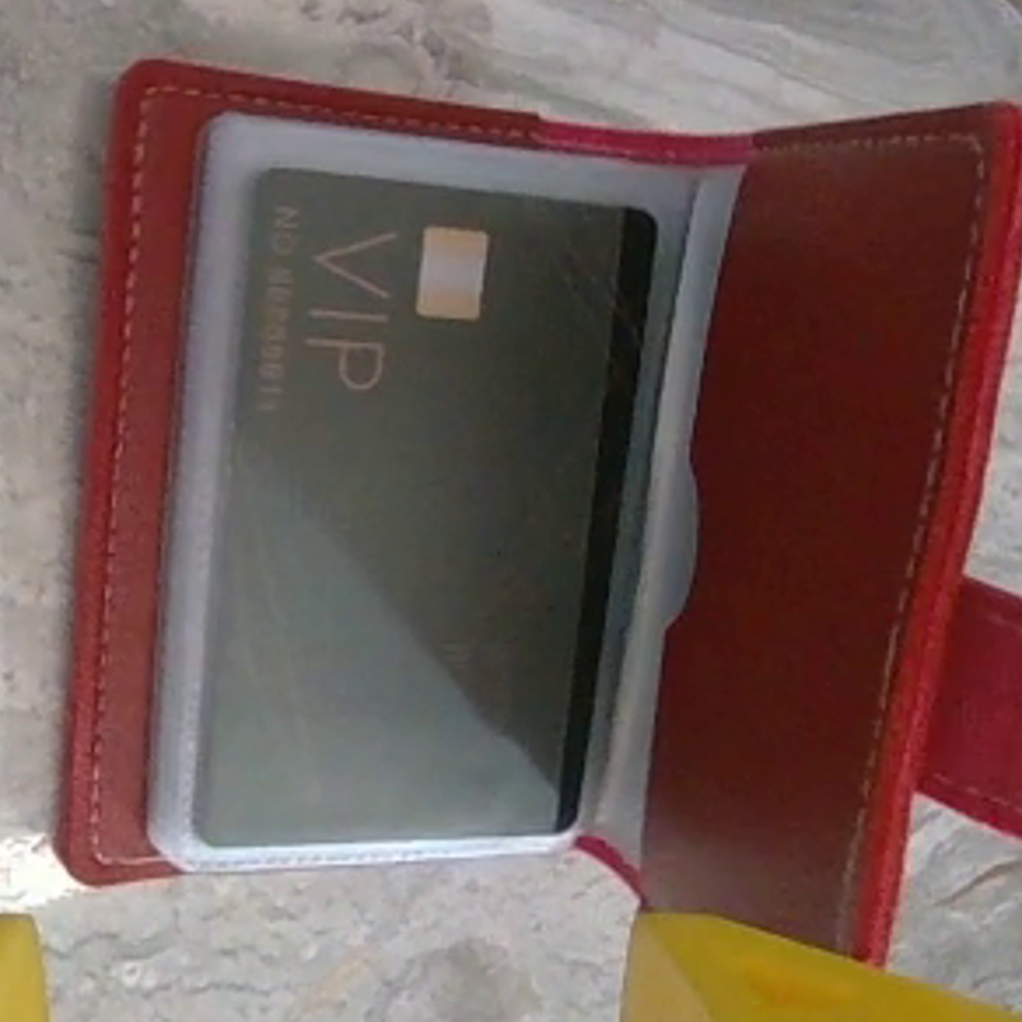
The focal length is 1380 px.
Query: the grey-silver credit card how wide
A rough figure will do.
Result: About 6 cm.
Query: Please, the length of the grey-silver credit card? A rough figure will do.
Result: About 9 cm.
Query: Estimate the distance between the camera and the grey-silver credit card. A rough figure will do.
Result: About 18 cm.
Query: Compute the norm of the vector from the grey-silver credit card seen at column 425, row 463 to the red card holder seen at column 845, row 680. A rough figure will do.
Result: About 6 cm.
